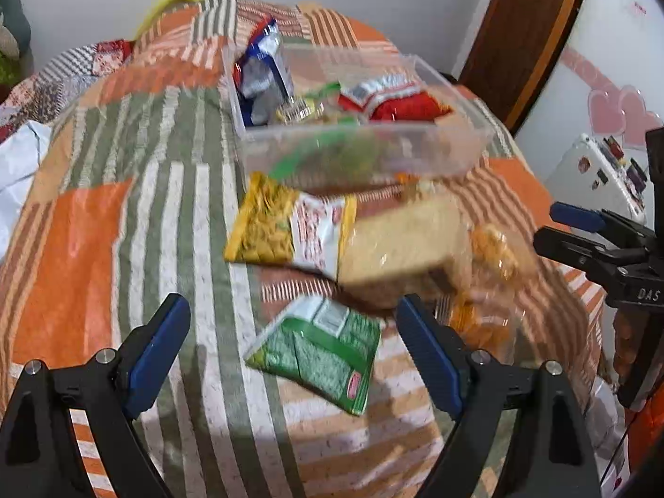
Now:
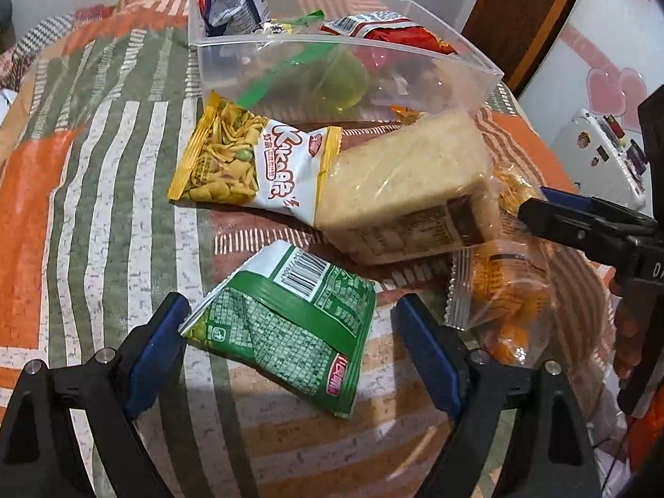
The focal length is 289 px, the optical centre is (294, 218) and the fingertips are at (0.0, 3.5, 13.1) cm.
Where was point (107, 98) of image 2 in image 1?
[152, 157]
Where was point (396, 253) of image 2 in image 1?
[395, 301]
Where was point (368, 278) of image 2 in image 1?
[376, 317]
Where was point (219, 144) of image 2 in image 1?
[263, 215]
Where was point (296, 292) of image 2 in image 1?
[327, 330]
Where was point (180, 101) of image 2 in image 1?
[219, 165]
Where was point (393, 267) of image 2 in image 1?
[393, 309]
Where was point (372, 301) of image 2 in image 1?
[377, 335]
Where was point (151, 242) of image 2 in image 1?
[212, 292]
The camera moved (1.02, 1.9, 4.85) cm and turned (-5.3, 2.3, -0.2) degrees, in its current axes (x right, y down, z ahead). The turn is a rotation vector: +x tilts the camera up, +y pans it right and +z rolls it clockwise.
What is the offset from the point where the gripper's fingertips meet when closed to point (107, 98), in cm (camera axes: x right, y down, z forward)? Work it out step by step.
Same point in image 1: (152, 157)
Lens distortion: too large to triangulate
Estimated depth ≈ 18.5 cm
Right of the camera ≈ -15.4 cm
Down from the camera ≈ -9.9 cm
Offset = (right, down, depth) - fingertips = (-15.4, -9.9, 18.5) - (0.0, 3.5, 13.1) = (-15.4, -13.4, 5.4) cm
Between the fingers? no
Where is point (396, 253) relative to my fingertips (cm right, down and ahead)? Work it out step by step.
Same point in image 1: (395, 301)
Lens distortion: too large to triangulate
Estimated depth ≈ 11.2 cm
Right of the camera ≈ 4.2 cm
Down from the camera ≈ 1.4 cm
Offset = (right, down, depth) - fingertips = (4.2, 1.4, 11.2) - (0.0, 3.5, 13.1) = (4.2, -2.1, -1.9) cm
Between the fingers? no
